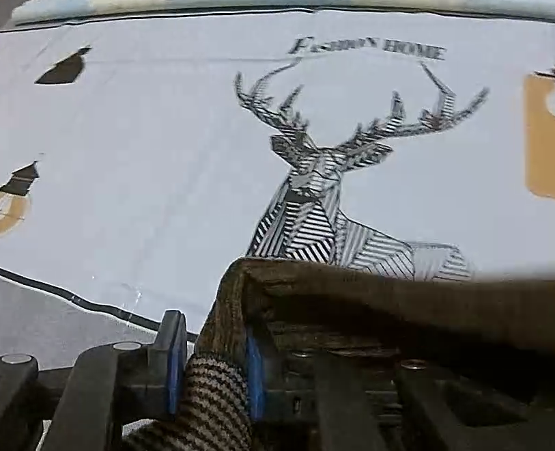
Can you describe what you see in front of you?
I see a white printed covering spread out flat, decorated with a line-patterned animal and some lettering. In the foreground, my dark gripper fingers are at a bunched-up piece of brown cloth. A grey surface shows at the lower left.
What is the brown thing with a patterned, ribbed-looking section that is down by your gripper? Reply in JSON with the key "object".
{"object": "piece of brown fabric, possibly a garment"}
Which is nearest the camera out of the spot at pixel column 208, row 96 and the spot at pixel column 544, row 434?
The spot at pixel column 544, row 434.
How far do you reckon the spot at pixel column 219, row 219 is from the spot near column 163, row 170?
Approximately 66 millimetres.
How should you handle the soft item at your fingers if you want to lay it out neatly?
Grip it firmly by an edge, lift it gently and lower it slowly so it spreads without bunching.
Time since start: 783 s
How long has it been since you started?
783 seconds
